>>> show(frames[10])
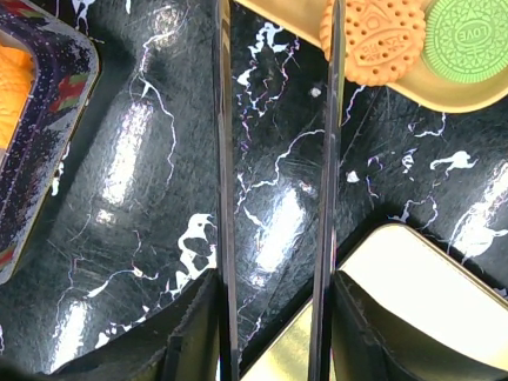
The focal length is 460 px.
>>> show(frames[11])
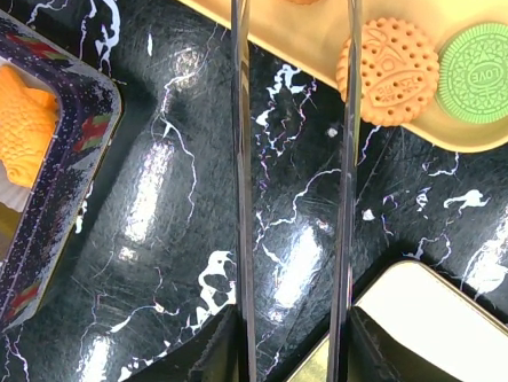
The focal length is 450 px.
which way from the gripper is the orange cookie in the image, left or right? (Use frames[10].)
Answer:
right
